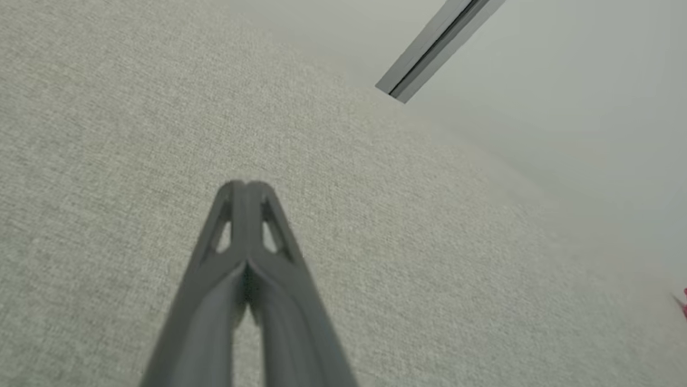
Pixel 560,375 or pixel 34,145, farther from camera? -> pixel 560,375
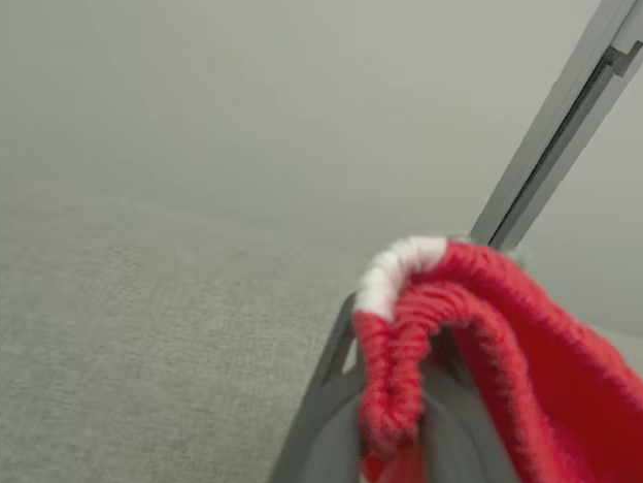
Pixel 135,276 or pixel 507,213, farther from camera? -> pixel 507,213
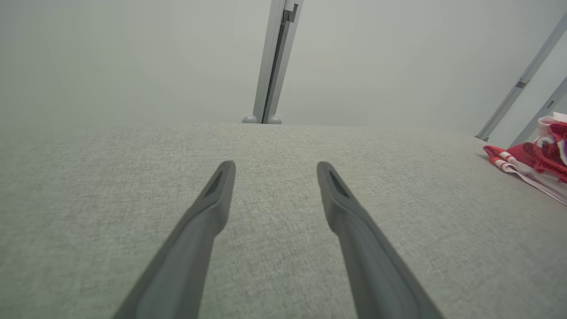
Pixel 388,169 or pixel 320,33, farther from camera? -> pixel 320,33
